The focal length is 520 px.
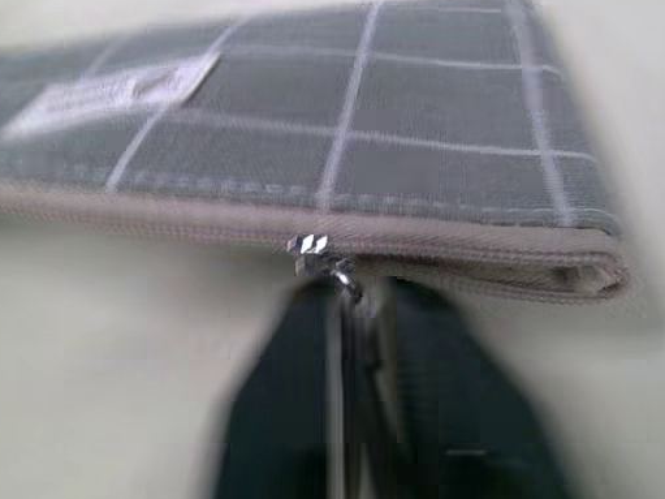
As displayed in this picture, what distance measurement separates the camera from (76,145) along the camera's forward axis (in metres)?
0.103

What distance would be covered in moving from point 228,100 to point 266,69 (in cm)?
1.7

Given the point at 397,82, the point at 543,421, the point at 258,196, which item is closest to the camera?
the point at 543,421

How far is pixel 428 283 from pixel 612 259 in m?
0.032

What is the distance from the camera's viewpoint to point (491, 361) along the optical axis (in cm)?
7.0

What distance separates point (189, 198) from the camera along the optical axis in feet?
0.290

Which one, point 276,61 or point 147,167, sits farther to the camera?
point 276,61

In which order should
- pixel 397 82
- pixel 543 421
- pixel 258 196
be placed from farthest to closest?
pixel 397 82 → pixel 258 196 → pixel 543 421

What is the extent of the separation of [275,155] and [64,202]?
0.040 metres

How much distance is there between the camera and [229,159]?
0.096 metres

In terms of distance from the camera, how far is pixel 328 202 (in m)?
0.086

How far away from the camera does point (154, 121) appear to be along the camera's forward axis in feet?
0.348

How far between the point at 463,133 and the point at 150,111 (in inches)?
2.61

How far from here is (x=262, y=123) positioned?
10.5cm

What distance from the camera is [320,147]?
0.099 metres

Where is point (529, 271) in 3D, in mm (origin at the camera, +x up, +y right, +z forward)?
(-4, 36, 95)

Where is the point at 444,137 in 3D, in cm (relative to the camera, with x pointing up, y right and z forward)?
(2.2, 2.2, 10.4)

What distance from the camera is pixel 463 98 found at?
0.116 m

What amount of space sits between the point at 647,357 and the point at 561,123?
49 millimetres

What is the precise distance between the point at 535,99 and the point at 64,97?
0.113 meters

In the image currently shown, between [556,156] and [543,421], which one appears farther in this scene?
[556,156]

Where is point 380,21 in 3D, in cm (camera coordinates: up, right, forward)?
(6.5, 1.4, 14.7)
